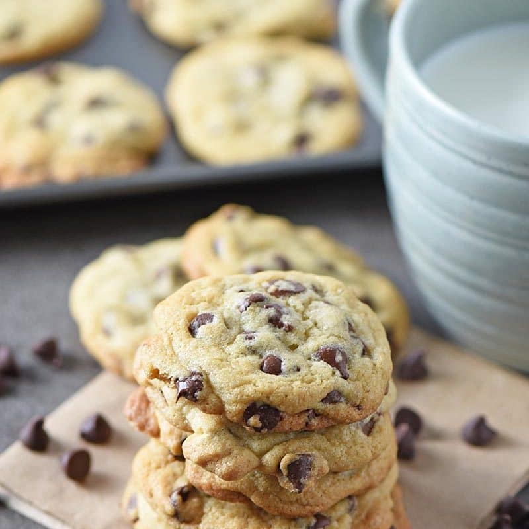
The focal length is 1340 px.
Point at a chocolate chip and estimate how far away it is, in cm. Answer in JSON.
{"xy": [299, 471], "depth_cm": 37.1}
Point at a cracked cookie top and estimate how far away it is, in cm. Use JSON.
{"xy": [268, 351], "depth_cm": 38.0}
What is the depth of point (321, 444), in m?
0.379
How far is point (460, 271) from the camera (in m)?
0.464
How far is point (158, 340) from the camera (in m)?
0.383
